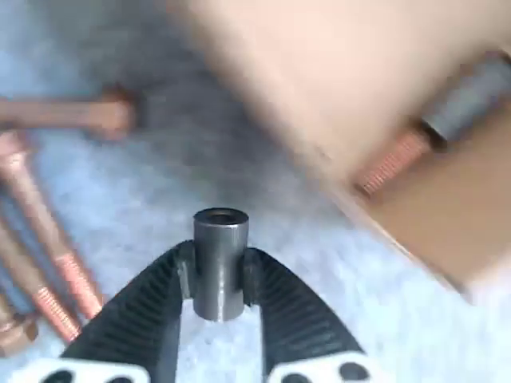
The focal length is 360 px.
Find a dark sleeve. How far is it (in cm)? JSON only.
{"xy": [219, 267], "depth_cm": 11.4}
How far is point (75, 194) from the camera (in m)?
0.135
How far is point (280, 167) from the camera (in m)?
0.144
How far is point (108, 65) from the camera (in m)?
0.127
